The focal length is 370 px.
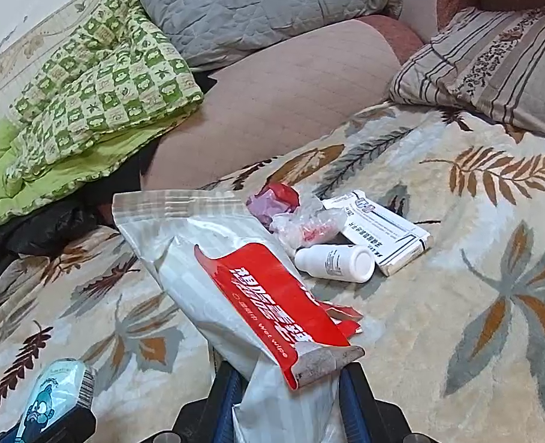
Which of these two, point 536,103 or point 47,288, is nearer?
point 536,103

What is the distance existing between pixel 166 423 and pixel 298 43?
759 millimetres

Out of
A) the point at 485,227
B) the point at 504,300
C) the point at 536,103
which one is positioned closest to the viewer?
the point at 504,300

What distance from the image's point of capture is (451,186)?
353 millimetres

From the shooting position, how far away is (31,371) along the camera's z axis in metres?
0.37

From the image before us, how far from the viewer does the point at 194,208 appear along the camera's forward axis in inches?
5.15

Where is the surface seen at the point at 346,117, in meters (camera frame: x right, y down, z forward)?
(0.145, -0.211, 0.713)

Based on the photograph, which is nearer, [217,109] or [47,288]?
[47,288]

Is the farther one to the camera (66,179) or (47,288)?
(66,179)

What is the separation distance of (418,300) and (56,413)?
24.9cm

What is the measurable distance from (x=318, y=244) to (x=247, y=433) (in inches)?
9.68

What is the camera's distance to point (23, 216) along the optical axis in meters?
0.63

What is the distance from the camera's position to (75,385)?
0.17 m

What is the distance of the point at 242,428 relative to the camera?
0.09 m

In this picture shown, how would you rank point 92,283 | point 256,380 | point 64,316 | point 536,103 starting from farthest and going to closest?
point 92,283 > point 64,316 > point 536,103 > point 256,380

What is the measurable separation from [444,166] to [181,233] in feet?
1.16

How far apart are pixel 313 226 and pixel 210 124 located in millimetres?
439

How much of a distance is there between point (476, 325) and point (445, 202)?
0.16 m

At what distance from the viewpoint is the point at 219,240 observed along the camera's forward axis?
126mm

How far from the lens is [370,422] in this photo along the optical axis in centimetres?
7.7

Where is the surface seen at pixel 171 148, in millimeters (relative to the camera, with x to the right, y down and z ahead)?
(-198, -146, 699)

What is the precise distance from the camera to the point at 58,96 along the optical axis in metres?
0.72

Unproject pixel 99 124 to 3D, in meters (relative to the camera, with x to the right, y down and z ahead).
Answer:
(-0.334, -0.197, 0.648)
